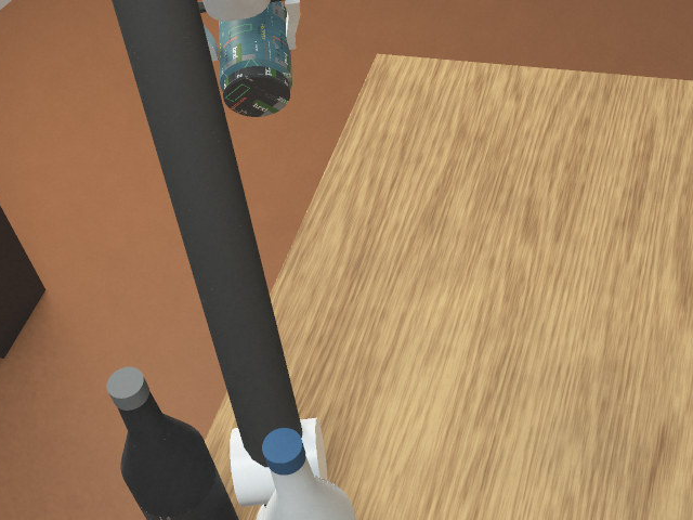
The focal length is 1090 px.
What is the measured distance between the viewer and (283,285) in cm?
129.7

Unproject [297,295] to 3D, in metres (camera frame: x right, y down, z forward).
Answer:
(-0.058, 0.042, 1.284)

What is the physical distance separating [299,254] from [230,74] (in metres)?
0.27

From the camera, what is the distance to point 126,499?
2.17 metres

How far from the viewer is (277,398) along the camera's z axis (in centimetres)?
89.2

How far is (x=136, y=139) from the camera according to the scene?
9.475ft

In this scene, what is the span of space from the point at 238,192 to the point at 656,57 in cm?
226.0

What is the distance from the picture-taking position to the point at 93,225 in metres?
2.69

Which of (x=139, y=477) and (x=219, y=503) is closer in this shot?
(x=139, y=477)

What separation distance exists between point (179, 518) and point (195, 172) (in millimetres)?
347

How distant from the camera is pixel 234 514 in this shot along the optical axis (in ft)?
3.36

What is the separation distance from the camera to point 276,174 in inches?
107.20

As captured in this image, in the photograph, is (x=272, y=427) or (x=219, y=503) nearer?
(x=272, y=427)

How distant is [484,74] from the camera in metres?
1.50

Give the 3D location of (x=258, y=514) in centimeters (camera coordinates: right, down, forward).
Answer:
(-8.7, 24.9, 106.5)

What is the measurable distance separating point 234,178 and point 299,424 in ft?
0.85

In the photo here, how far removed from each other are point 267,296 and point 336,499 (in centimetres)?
17.1

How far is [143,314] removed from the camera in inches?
97.65

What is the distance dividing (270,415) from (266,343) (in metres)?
0.07

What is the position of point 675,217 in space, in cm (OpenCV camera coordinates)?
(38.5, -5.0, 128.3)
